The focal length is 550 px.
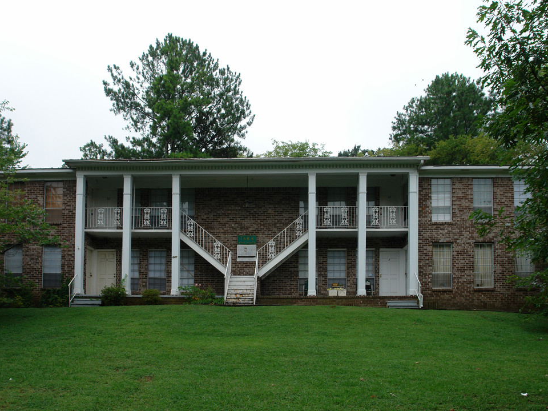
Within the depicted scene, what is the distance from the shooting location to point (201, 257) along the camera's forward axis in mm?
22881

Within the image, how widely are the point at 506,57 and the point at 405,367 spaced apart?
5.79 metres

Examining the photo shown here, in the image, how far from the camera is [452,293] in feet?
68.7

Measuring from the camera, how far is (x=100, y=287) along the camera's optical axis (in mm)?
22936

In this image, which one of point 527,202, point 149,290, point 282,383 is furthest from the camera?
point 149,290

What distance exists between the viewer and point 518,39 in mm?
7821

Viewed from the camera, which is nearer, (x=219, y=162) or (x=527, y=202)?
(x=527, y=202)

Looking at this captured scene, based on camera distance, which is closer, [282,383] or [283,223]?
[282,383]

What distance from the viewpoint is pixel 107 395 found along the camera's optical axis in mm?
8923

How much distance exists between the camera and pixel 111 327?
1421cm

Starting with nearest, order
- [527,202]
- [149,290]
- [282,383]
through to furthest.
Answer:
[527,202], [282,383], [149,290]

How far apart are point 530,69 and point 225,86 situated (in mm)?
32065

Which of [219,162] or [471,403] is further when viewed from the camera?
[219,162]

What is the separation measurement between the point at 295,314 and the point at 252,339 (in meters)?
3.67

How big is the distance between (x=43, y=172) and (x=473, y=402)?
60.2 feet

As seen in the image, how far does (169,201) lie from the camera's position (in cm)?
2343

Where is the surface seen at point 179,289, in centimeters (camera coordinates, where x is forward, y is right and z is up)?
(2009, -345, -305)

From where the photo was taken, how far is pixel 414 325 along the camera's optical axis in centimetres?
1515

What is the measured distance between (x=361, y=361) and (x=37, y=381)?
5966 mm

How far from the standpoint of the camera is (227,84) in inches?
1510

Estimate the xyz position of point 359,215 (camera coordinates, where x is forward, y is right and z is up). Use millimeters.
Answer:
(20663, 3204, -373)

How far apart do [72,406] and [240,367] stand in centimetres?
315

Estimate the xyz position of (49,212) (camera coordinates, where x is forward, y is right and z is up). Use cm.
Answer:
(2193, -900, -26)
